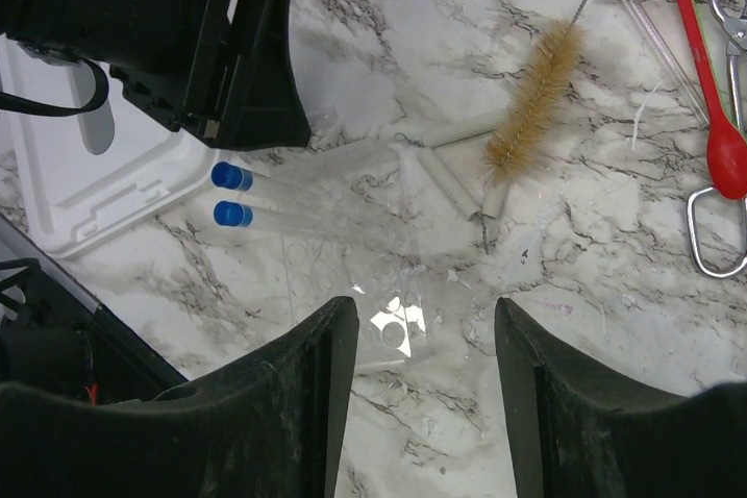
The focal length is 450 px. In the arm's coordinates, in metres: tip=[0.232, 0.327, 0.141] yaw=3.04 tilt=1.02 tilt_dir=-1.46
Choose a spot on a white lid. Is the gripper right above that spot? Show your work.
White lid: pixel (89, 191)
Spot straight below the gripper: (502, 303)
Offset right in the image ≈ -0.334 m
Offset up in the image ≈ 0.095 m
Image right, in the arm's axes = (cos(yaw), sin(yaw)) = (cos(3.04), sin(3.04)) = (-0.995, 0.101)
Image up, in the arm's axes = (-sin(yaw), cos(yaw)) = (-0.101, -0.995)
Move = offset right × image right + offset up × image up = -0.334 × (-0.995, 0.101) + 0.095 × (-0.101, -0.995) = (0.323, -0.128) m
Goal = tip + move = (0.232, 0.327) + (0.323, -0.128) = (0.555, 0.199) m
Length of the move = √(0.323² + (-0.128)²) = 0.347 m
Lined up (within 0.02 m)? 0.347 ≥ 0.02, so no
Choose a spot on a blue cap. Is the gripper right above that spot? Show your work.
Blue cap: pixel (233, 214)
Spot straight below the gripper: (502, 303)
Offset right in the image ≈ -0.118 m
Offset up in the image ≈ 0.047 m
Image right, in the arm's axes = (cos(yaw), sin(yaw)) = (cos(3.04), sin(3.04)) = (-0.995, 0.101)
Image up, in the arm's axes = (-sin(yaw), cos(yaw)) = (-0.101, -0.995)
Move = offset right × image right + offset up × image up = -0.118 × (-0.995, 0.101) + 0.047 × (-0.101, -0.995) = (0.113, -0.059) m
Goal = tip + move = (0.232, 0.327) + (0.113, -0.059) = (0.345, 0.268) m
Length of the move = √(0.113² + (-0.059)²) = 0.127 m
Lined up (within 0.02 m)? 0.127 ≥ 0.02, so no
